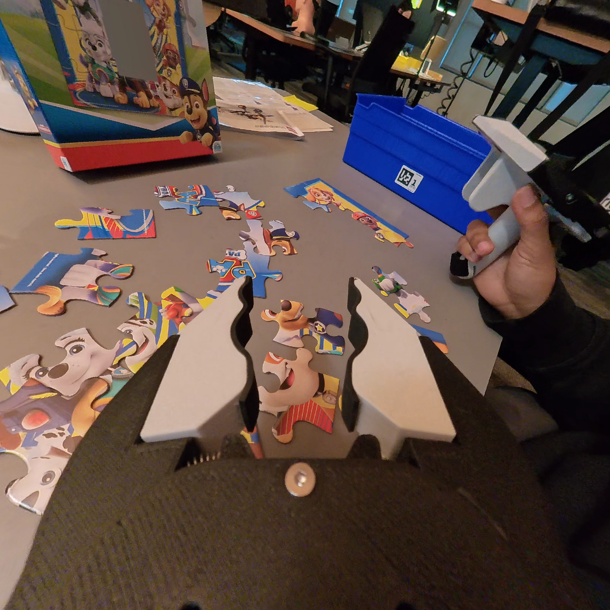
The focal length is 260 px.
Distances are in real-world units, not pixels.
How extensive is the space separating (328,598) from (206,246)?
0.832 ft

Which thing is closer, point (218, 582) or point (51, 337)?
point (218, 582)

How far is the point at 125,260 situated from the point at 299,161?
339mm

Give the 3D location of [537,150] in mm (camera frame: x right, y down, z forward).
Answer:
(187, -124, 206)

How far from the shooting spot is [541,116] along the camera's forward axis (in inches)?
158.02

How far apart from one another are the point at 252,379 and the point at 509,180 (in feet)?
0.94

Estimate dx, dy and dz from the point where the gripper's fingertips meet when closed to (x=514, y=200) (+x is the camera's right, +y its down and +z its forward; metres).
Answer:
(0.191, -0.080, 0.080)

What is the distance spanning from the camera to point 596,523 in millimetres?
166

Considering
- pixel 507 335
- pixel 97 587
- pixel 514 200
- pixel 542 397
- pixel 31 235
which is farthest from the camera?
pixel 542 397

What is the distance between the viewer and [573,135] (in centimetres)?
131.6

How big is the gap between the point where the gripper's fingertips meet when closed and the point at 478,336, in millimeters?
226

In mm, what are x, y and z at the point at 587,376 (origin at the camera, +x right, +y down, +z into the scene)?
(293, 74, 265)

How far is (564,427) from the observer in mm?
296

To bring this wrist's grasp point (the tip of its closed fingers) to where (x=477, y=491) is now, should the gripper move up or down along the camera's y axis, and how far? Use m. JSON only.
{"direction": "down", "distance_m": 0.052}

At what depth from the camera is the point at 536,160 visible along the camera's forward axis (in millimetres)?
207

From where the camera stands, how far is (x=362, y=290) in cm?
12.0

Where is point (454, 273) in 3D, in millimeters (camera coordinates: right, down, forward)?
(180, -38, 308)

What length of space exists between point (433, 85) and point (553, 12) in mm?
3727

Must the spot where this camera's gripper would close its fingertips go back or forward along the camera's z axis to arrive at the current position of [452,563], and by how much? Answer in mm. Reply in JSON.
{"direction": "back", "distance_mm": 112}

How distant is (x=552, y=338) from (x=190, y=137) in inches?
18.44

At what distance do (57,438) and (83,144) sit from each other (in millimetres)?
262

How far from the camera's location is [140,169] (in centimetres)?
29.9

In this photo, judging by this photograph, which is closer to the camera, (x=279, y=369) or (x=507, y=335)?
(x=279, y=369)

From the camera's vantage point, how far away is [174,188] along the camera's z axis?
29.2cm

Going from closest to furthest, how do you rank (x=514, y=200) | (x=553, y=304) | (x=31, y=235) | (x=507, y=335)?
1. (x=31, y=235)
2. (x=514, y=200)
3. (x=553, y=304)
4. (x=507, y=335)

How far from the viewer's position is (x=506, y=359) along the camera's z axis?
31.3 cm
